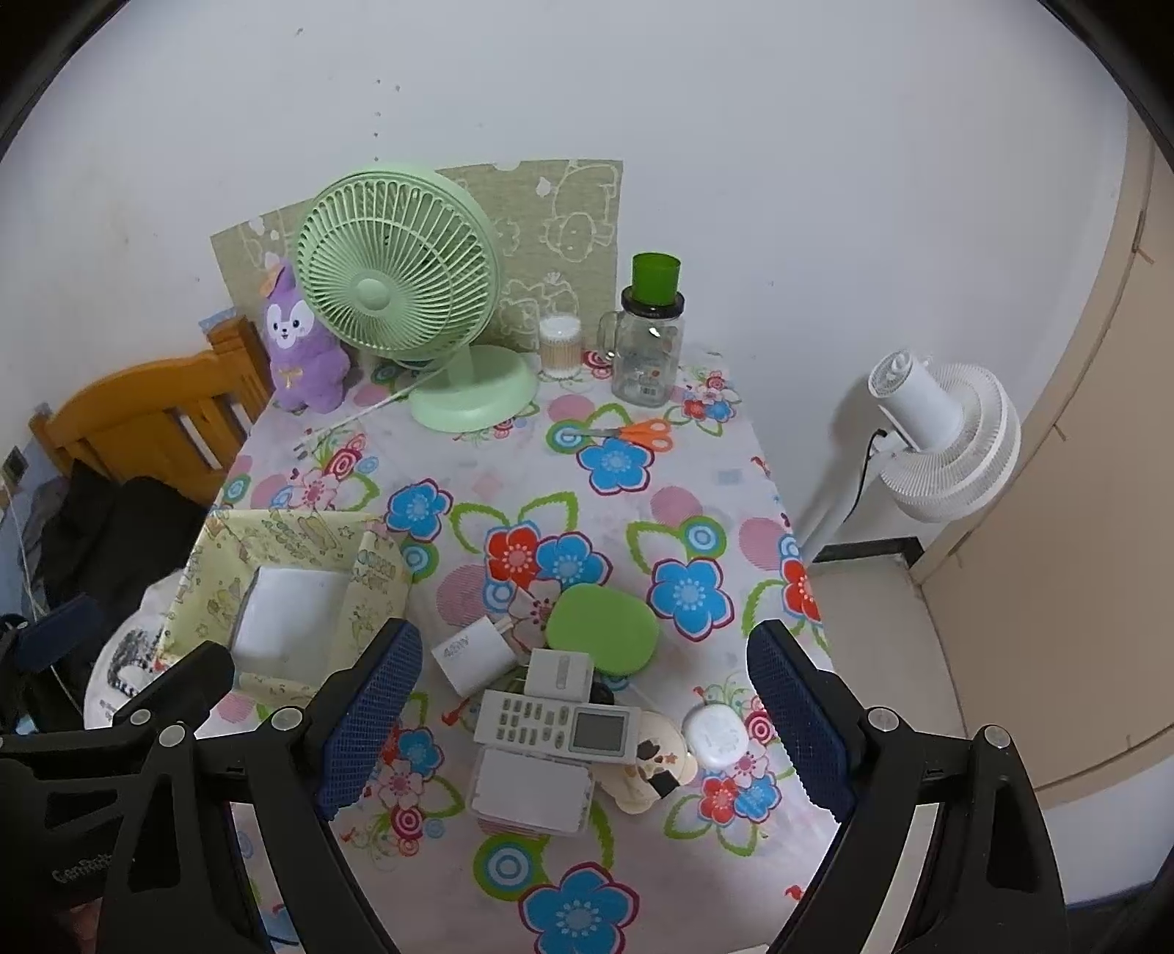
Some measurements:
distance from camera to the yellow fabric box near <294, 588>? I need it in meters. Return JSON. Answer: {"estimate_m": 0.378}
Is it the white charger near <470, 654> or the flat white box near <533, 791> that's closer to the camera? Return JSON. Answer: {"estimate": "flat white box"}
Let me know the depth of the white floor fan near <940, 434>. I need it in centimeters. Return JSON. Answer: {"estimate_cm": 52.6}
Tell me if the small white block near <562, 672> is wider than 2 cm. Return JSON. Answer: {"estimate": true}
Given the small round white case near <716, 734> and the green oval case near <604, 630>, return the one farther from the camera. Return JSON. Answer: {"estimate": "green oval case"}
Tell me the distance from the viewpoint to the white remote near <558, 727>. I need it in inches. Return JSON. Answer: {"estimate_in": 11.7}
